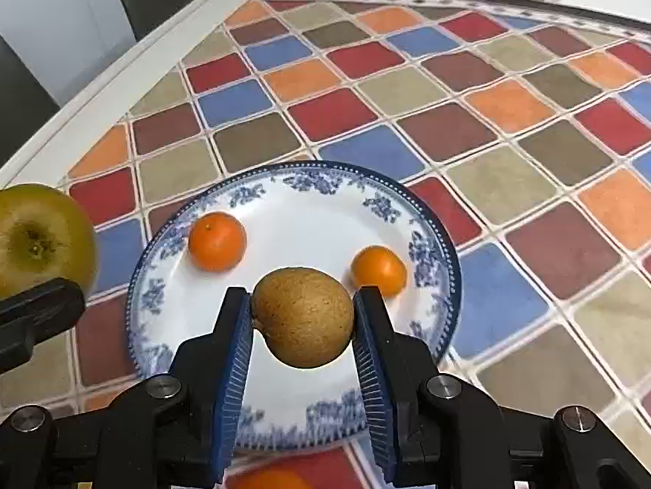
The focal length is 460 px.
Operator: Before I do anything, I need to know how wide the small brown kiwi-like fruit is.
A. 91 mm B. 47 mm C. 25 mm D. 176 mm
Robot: C.
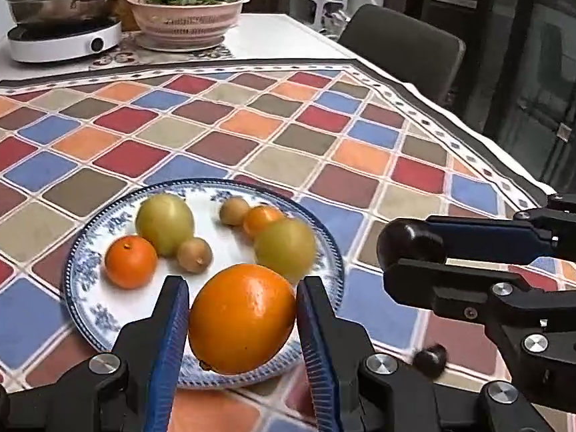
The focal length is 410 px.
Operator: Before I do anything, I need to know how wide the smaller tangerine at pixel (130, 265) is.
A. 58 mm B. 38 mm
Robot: B.
